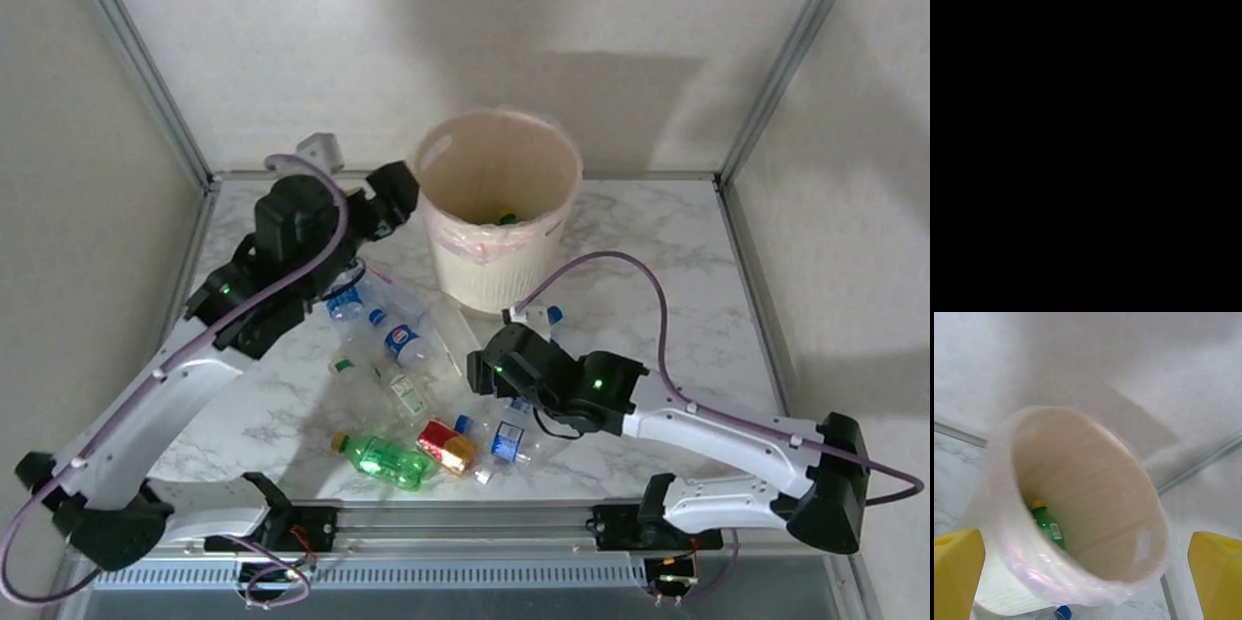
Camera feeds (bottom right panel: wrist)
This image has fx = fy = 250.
Question: What is the depth value of the green bottle at <1047, 525>?
1: 25 centimetres
2: 181 centimetres
3: 94 centimetres
4: 48 centimetres
Answer: 4

Question: Would you need to slide right to line up with the green bottle at <1047, 525>?
1: Yes
2: No
Answer: 2

